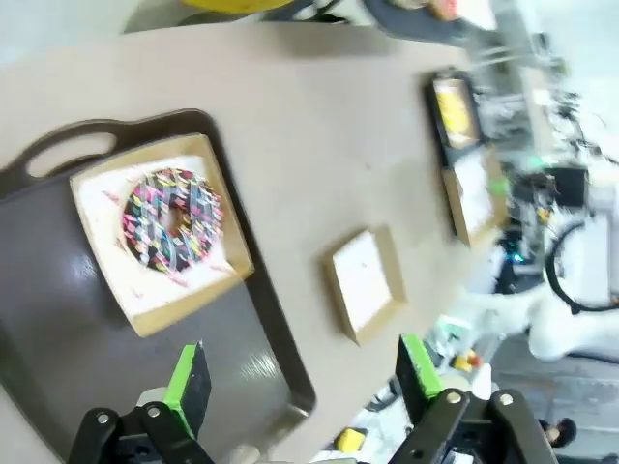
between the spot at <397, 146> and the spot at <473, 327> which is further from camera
the spot at <473, 327>
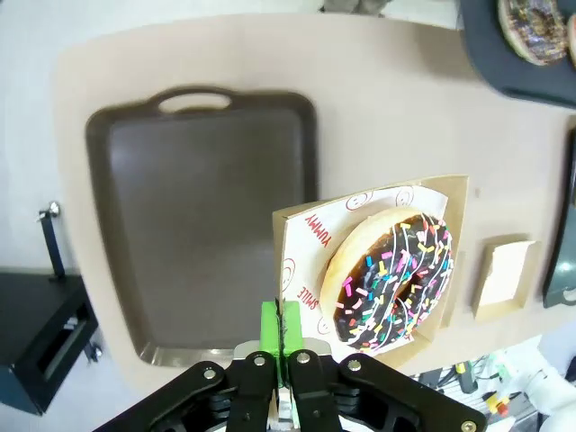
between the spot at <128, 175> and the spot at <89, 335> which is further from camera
the spot at <89, 335>
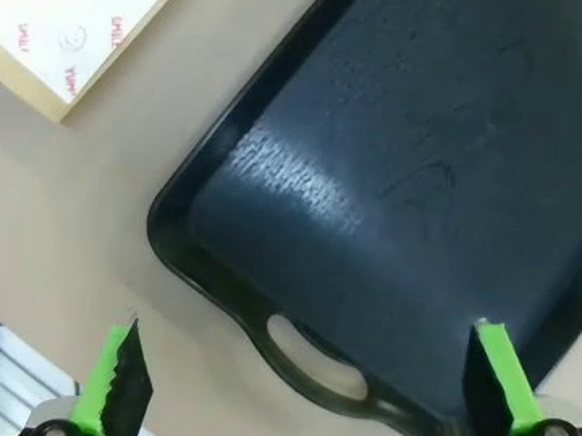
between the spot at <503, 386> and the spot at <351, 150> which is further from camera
the spot at <351, 150>
